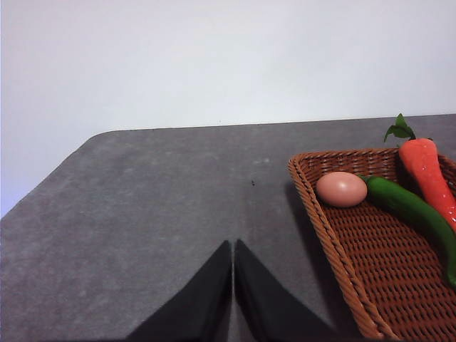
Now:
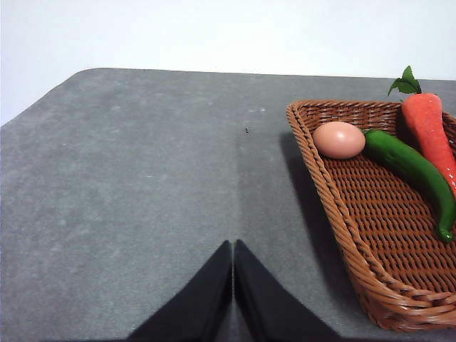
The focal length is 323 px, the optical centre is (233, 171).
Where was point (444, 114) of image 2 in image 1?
[440, 157]
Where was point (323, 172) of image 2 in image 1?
[326, 229]
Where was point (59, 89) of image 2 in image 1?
[75, 155]
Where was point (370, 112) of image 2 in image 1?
[369, 159]
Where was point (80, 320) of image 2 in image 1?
out of view
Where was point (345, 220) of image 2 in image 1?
[351, 279]
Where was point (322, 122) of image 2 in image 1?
[324, 173]
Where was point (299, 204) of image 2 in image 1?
[309, 257]
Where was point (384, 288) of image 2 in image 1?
out of view
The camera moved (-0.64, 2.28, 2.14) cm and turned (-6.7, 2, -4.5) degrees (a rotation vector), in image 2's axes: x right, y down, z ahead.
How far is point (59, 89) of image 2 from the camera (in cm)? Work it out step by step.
Match in image 1: (75, 155)
Lens distortion: small
Without the rotation = (75, 155) rotated by (6.7, -2, 4.5) degrees = (62, 103)
Parallax in y = 103 - 89 = 14 px
Pixels from centre = 103 - 171 = -68 px
Depth = (focal length * move down - pixels from centre * move ahead) / parallax = (323 * 2.28 - (-68) * 2.14) / 14 = (736.44 - (-145.52)) / 14 = 881.96 / 14 = 63.0 cm
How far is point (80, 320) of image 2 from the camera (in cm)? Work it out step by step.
Match in image 1: out of view, so can't triangulate
Estimated depth: about 23.4 cm
